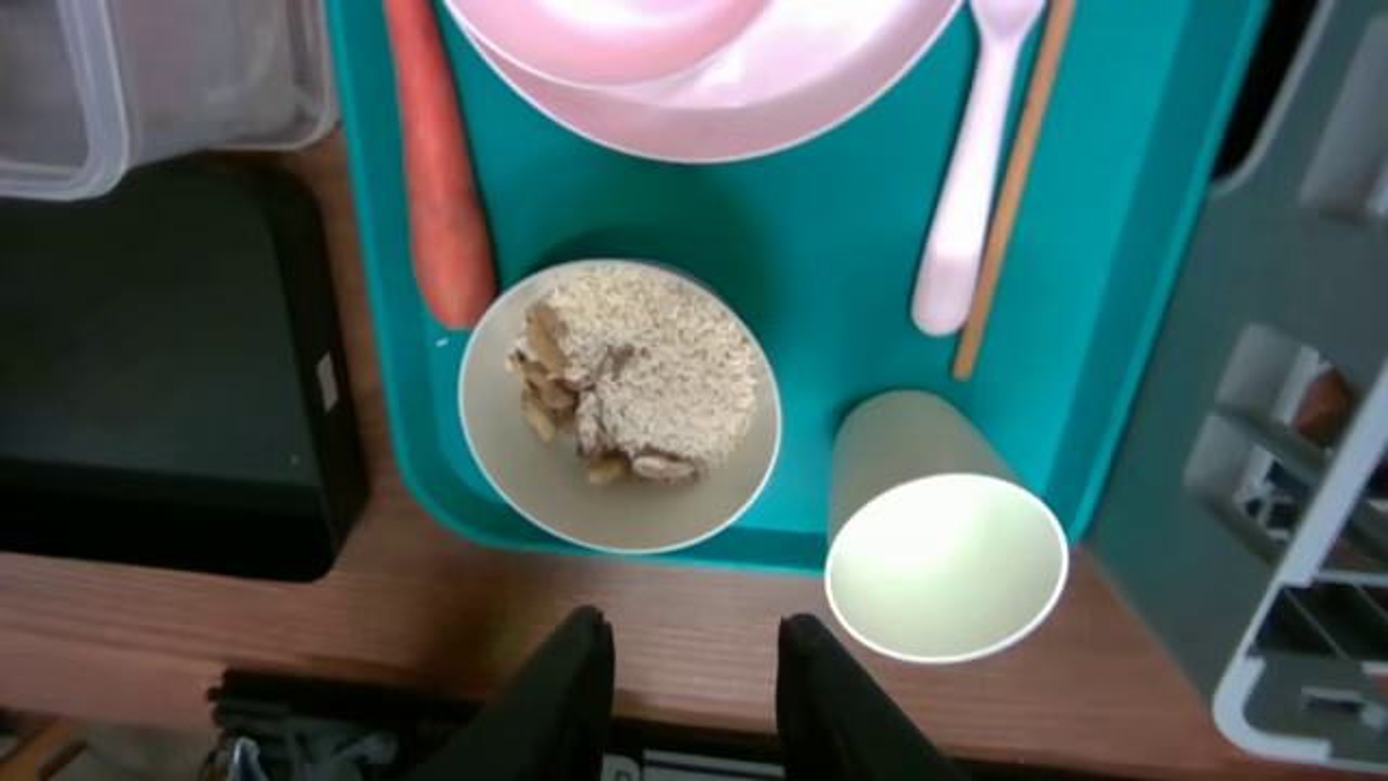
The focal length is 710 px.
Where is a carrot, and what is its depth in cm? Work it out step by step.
Position in the image: (450, 241)
Edge pixels: (405, 166), (469, 158)
Apparent size = sqrt((469 - 405)^2 + (166 - 158)^2) = 64 px
Real size: about 2.3 cm
Distance from the camera = focal length * real size / apparent size = 710 * 2.3 / 64 = 25.5 cm
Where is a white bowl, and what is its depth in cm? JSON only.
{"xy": [634, 517], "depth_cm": 28.8}
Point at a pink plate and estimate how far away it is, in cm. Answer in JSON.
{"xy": [820, 55], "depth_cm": 23.5}
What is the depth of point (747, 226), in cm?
26.8
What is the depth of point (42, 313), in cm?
31.5
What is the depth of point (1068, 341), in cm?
27.7
